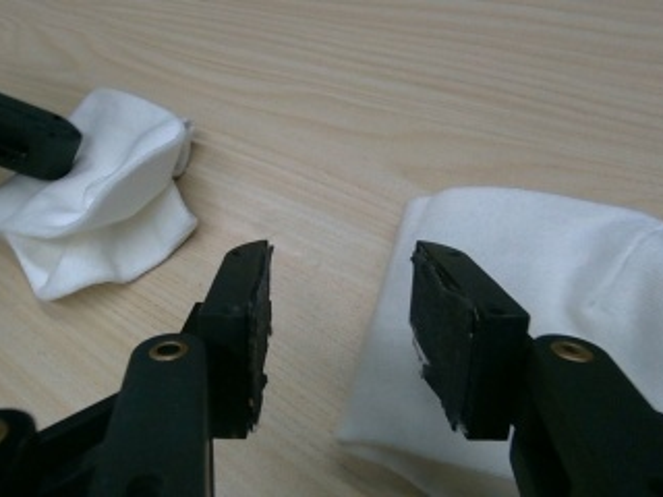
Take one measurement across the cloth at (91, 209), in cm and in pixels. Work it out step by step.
True span ~ 8.2 cm
Opposite edges: (25, 271), (184, 123)
Apparent span = sqrt((184 - 25)**2 + (271 - 123)**2) = 217 px
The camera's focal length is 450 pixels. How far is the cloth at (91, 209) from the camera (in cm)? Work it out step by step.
Depth = focal length * true span / apparent span = 450 * 8.2 / 217 = 17.0 cm
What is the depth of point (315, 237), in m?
0.165
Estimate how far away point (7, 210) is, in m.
0.182
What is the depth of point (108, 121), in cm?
19.6
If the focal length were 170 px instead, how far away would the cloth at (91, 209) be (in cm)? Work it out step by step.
Depth = focal length * true span / apparent span = 170 * 8.2 / 217 = 6.4 cm
